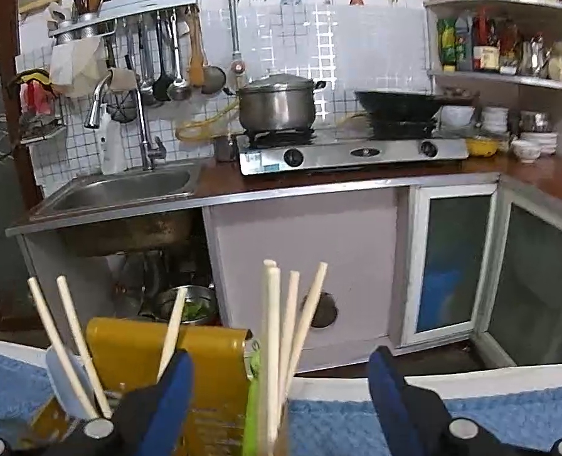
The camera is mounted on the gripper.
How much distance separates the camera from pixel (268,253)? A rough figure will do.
1141 mm
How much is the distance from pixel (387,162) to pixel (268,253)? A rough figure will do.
448 mm
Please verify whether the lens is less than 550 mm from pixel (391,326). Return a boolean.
false
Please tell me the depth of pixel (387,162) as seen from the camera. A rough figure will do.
1114 mm
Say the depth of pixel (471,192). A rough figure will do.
1096 mm
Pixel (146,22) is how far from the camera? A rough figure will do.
1258 mm
